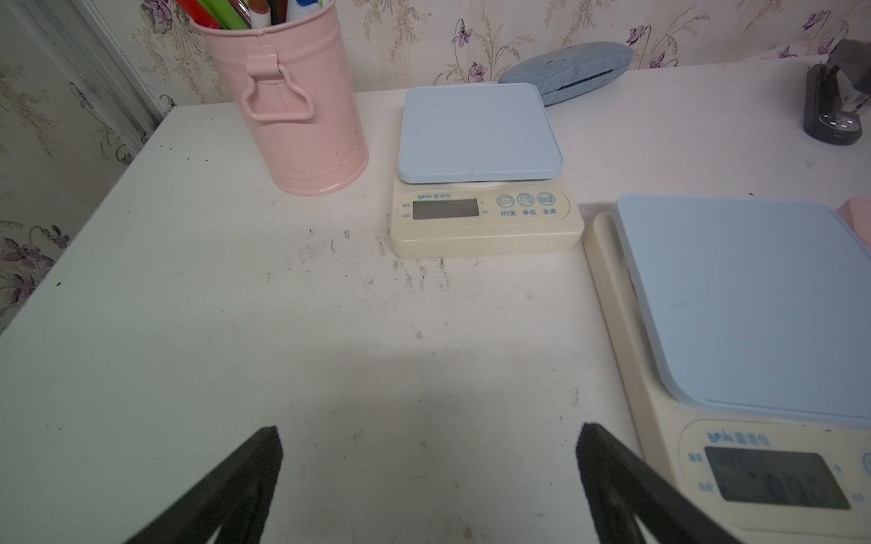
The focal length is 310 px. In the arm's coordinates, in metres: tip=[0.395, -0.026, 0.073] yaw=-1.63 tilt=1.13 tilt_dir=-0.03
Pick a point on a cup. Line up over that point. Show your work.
Cup: at (307, 119)
Going straight down, the gripper lands at: (439, 470)
Offset right in the picture ≈ -0.085 m
Offset up in the picture ≈ 0.190 m
Picture right, in the arm's axes = (cos(yaw), sin(yaw)) = (cos(-1.63), sin(-1.63)) = (-0.059, -0.998)
Picture up, in the arm's axes = (-sin(yaw), cos(yaw)) = (0.998, -0.059)
Move = offset right × picture right + offset up × picture up = -0.085 × (-0.059, -0.998) + 0.190 × (0.998, -0.059) = (0.195, 0.074) m
New position = tip + move = (0.395, -0.026) + (0.195, 0.074) = (0.590, 0.048) m
Length of the move = √(0.195² + 0.074²) = 0.209 m
Already lined up (within 0.02 m)? 0.209 ≥ 0.02, so no
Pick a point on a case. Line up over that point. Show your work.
Case: at (565, 71)
Going straight down, the gripper lands at: (439, 470)
Offset right in the picture ≈ 0.136 m
Offset up in the picture ≈ 0.319 m
Picture right, in the arm's axes = (cos(yaw), sin(yaw)) = (cos(-1.63), sin(-1.63)) = (-0.059, -0.998)
Picture up, in the arm's axes = (-sin(yaw), cos(yaw)) = (0.998, -0.059)
Move = offset right × picture right + offset up × picture up = 0.136 × (-0.059, -0.998) + 0.319 × (0.998, -0.059) = (0.310, -0.155) m
New position = tip + move = (0.395, -0.026) + (0.310, -0.155) = (0.705, -0.181) m
Length of the move = √(0.310² + (-0.155)²) = 0.347 m
Already lined up (within 0.02 m)? 0.347 ≥ 0.02, so no
